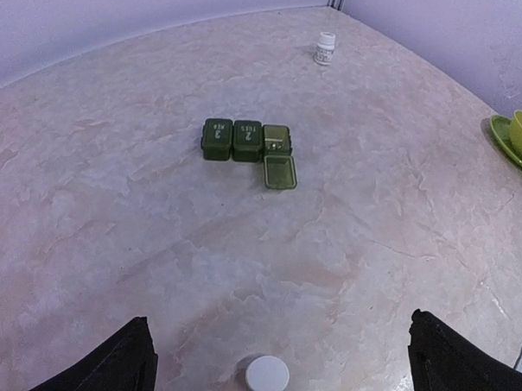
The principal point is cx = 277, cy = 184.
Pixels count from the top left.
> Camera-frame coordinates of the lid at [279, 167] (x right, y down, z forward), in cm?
[0.2, -1.6, 28.5]
